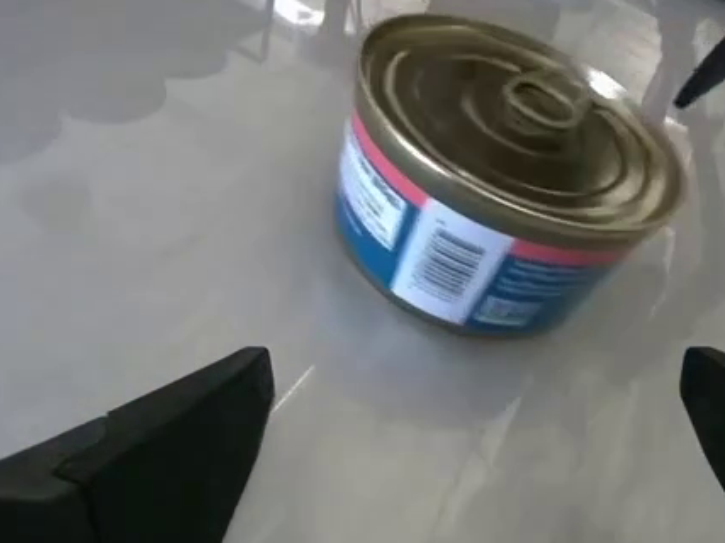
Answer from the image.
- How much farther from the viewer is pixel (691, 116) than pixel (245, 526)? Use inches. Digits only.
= 6.5
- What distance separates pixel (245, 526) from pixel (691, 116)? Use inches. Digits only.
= 11.1
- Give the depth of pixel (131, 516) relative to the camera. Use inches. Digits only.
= 2.7
